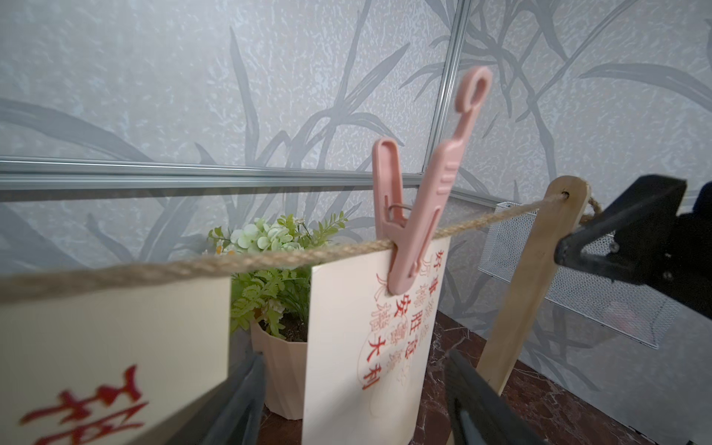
Question: Distance from camera to the surface at (198, 248): does it exceed 80 cm?
Answer: no

Question: The surface at (330, 27) — depth? (in centimeters) Number only.
Answer: 49

Question: Quick one: depth of the surface at (625, 183)? (in centimeters) Number only.
Answer: 56

Question: distance from camera to the surface at (598, 55)? (in centimeters) Number only.
Answer: 57

Question: How far is the surface at (449, 112) from where the picture was taken? (in centimeters) Number only.
Answer: 81

Question: From the camera's point of view, is the surface at (124, 221) or the surface at (568, 398) farther away?
Answer: surface at (568, 398)

